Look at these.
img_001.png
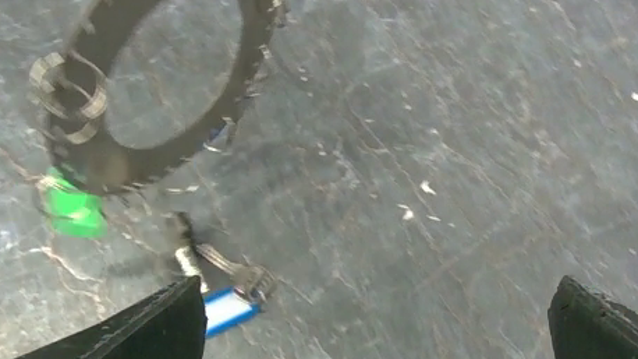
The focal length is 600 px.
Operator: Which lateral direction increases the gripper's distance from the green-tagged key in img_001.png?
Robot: right
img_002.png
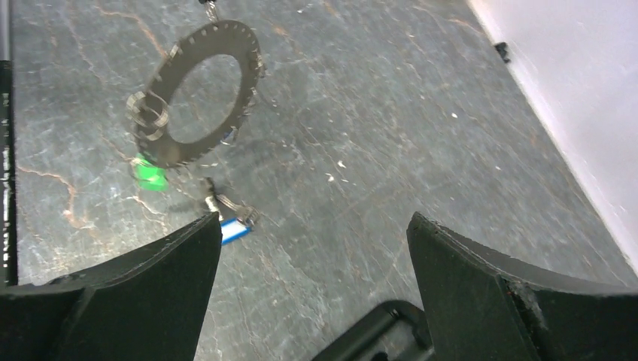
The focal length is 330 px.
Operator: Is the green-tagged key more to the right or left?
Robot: left
